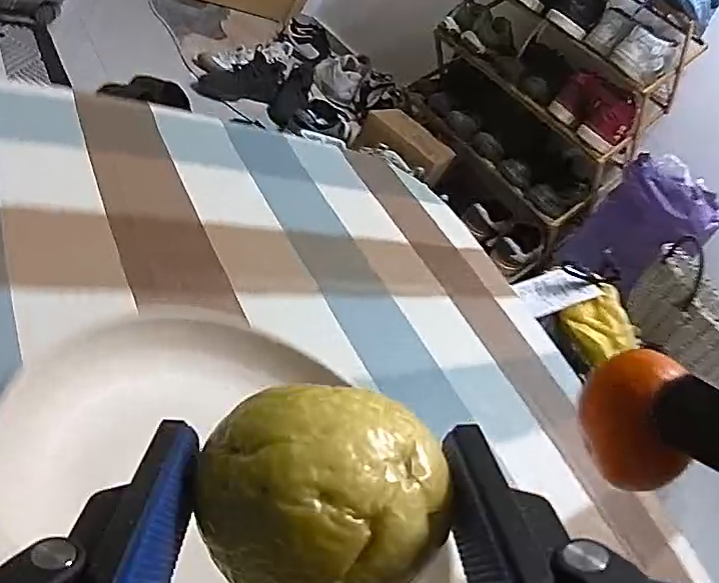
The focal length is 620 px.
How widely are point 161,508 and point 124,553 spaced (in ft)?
0.05

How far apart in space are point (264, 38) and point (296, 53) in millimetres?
305

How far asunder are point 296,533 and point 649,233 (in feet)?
5.30

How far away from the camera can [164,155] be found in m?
0.48

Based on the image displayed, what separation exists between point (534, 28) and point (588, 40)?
0.29 metres

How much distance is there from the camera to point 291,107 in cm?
176.9

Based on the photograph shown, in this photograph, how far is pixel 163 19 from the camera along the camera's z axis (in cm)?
209.2

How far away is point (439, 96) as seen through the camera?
6.810 ft

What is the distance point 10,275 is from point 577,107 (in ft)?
5.70

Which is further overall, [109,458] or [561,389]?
[561,389]

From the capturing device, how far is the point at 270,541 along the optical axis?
0.10 metres

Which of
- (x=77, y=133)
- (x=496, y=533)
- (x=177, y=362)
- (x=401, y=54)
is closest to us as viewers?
(x=496, y=533)

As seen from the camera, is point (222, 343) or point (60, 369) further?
point (222, 343)

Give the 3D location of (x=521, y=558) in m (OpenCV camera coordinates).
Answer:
(0.024, 0.039, 0.082)

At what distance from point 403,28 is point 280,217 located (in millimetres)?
2367

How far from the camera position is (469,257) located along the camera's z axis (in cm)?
64.9

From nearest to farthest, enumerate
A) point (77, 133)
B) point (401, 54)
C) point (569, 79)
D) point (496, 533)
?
1. point (496, 533)
2. point (77, 133)
3. point (569, 79)
4. point (401, 54)

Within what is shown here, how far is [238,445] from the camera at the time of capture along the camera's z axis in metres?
0.11

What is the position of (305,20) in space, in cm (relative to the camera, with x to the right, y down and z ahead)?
(-24.8, -132.0, 278.7)

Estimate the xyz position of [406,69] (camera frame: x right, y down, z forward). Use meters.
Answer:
(0.211, -0.968, 2.567)

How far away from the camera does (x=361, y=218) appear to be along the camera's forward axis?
0.58 m

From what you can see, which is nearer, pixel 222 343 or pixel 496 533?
pixel 496 533

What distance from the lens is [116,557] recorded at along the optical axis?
0.08m
